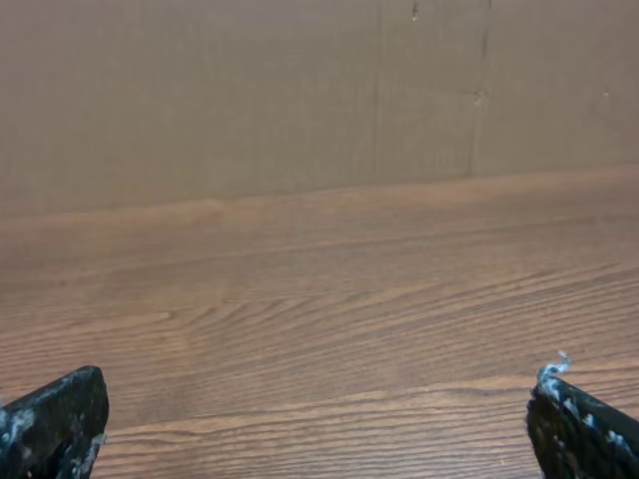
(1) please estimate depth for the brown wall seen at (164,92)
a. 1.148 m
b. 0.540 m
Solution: b.
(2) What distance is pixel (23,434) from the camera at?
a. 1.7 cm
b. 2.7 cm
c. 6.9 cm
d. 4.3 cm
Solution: c.
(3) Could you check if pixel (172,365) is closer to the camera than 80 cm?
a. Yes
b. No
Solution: a.
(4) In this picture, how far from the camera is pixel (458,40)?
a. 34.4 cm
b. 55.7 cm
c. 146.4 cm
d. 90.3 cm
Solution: b.
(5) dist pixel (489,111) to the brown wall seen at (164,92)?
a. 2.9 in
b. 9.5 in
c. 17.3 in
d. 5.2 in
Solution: c.
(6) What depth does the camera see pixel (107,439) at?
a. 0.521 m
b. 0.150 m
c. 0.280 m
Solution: c.
